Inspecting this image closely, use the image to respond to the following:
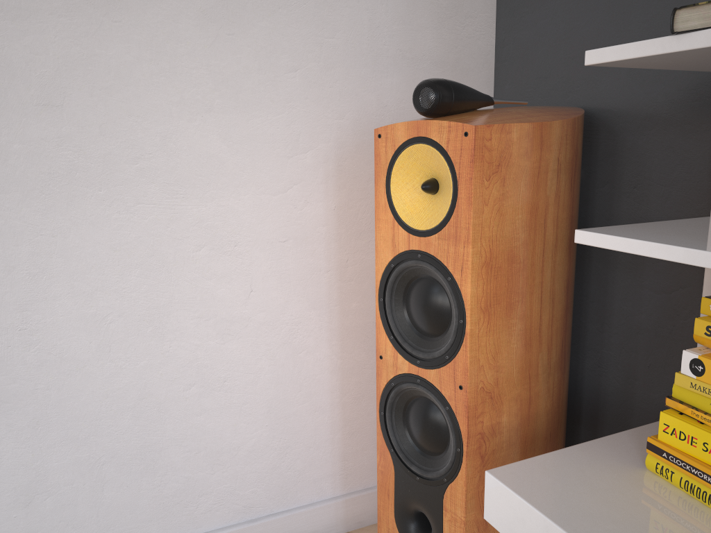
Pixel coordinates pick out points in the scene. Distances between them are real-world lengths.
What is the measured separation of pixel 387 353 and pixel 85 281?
62 centimetres

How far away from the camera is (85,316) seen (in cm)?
123

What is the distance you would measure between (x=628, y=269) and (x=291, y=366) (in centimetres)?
76

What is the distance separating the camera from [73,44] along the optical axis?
114cm

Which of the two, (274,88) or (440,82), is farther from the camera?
(274,88)

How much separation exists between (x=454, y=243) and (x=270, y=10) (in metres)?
0.65

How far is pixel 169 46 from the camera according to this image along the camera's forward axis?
1211 mm

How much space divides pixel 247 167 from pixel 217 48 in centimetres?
24

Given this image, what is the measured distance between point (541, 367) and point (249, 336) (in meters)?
0.63

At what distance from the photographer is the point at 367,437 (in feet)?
5.15

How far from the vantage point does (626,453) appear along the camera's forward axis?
0.96 meters

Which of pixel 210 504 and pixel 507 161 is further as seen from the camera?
pixel 210 504

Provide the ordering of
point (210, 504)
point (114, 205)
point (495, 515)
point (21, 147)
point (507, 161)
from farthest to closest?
point (210, 504) → point (114, 205) → point (21, 147) → point (507, 161) → point (495, 515)

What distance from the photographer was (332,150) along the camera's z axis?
1.39 m

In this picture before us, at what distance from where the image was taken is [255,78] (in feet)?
4.24

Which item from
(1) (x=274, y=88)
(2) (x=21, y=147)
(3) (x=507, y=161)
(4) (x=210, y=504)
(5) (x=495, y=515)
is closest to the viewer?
(5) (x=495, y=515)

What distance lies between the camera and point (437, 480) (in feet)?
3.75

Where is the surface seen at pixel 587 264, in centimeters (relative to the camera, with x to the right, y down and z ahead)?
(50, 0, 132)

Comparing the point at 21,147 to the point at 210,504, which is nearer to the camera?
the point at 21,147

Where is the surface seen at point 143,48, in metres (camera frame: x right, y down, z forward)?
(-0.41, -0.42, 1.19)

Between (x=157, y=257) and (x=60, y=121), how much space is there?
0.31 meters

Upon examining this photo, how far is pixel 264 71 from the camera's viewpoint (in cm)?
130

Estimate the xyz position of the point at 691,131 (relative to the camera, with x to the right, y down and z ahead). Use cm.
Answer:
(59, -24, 107)
